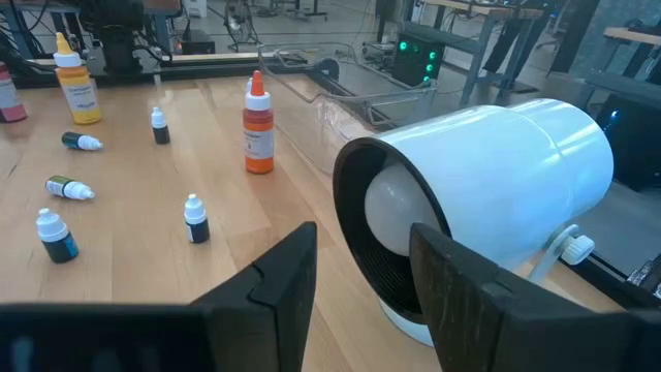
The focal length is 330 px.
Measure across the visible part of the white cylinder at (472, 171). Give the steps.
True span ≈ 16.7 cm
Edge pixels: (359, 268), (557, 101)
Apparent span = sqrt((557 - 359)^2 + (268 - 101)^2) = 259 px
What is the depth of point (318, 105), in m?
0.402
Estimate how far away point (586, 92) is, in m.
2.724
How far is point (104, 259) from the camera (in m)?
0.278
